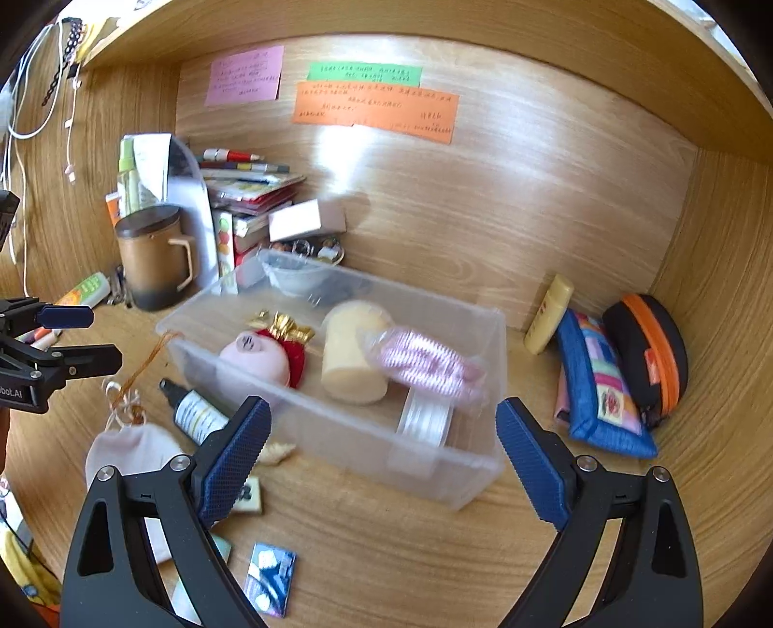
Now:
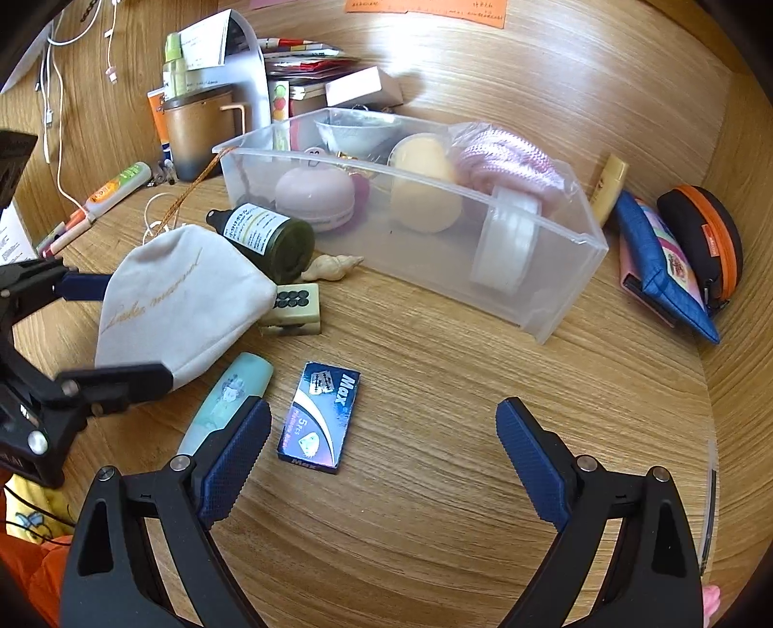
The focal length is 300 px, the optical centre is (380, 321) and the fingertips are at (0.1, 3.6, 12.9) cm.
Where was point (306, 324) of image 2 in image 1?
[252, 512]
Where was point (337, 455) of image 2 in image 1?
[284, 608]
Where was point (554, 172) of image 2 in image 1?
[464, 384]
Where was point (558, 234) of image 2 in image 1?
[454, 461]
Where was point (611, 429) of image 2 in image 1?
[517, 573]
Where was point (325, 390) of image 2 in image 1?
[270, 565]
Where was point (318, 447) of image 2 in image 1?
[269, 604]
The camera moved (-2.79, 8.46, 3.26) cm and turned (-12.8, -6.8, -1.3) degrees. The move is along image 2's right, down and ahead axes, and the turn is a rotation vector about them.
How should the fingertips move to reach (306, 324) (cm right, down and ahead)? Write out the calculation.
Match in image 1: (252, 512)
Lens distortion: too large to triangulate
Estimated depth ≈ 15.6 cm
Right of the camera ≈ -4.0 cm
Down from the camera ≈ 0.2 cm
Offset = (right, down, depth) − fingertips = (-4.0, 0.2, 15.6) − (0.1, 3.6, 12.9) = (-4.1, -3.4, 2.7) cm
Is that point where the fingertips would close? no
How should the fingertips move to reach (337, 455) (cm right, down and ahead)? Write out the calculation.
Match in image 1: (284, 608)
Lens distortion: too large to triangulate
Estimated depth ≈ 11.7 cm
Right of the camera ≈ -1.8 cm
Down from the camera ≈ 5.6 cm
Offset = (right, down, depth) − fingertips = (-1.8, 5.6, 11.7) − (0.1, 3.6, 12.9) = (-1.9, 2.0, -1.2) cm
Is that point where the fingertips would close? maybe
